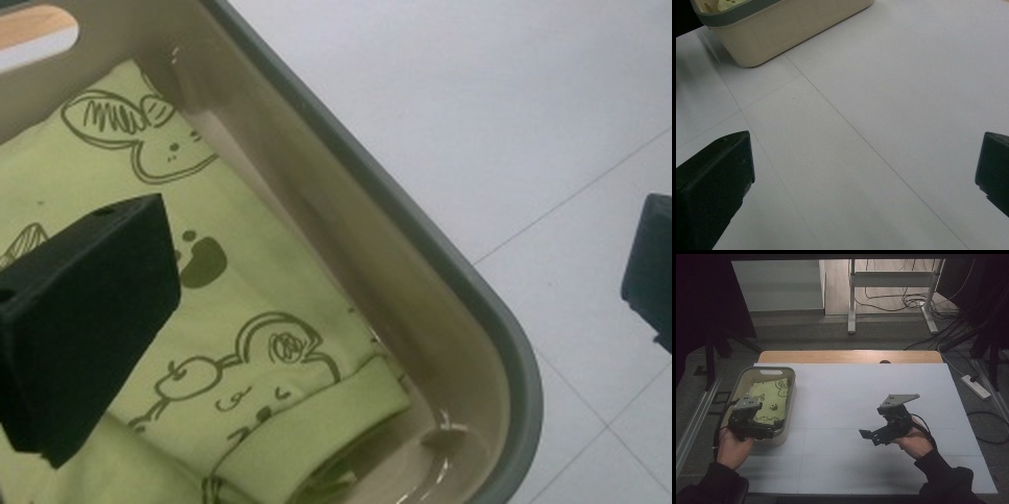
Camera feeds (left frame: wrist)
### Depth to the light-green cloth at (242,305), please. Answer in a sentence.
From the lens, the light-green cloth at (242,305) is about 7.3 in away.

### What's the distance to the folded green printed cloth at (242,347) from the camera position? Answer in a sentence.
The depth at the folded green printed cloth at (242,347) is 7.0 in.

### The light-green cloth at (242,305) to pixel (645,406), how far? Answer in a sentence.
Measured point to point, the light-green cloth at (242,305) and pixel (645,406) are 7.1 in apart.

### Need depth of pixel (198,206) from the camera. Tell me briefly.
Pixel (198,206) lies at roughly 8.2 in from the camera.

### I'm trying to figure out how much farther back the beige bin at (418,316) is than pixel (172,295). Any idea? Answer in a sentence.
The difference in camera distance, the beige bin at (418,316) minus pixel (172,295), is 2.8 in.

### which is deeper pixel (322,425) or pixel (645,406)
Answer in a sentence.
Ranking pixel (322,425) and pixel (645,406) by depth, the farther comes out as pixel (645,406).

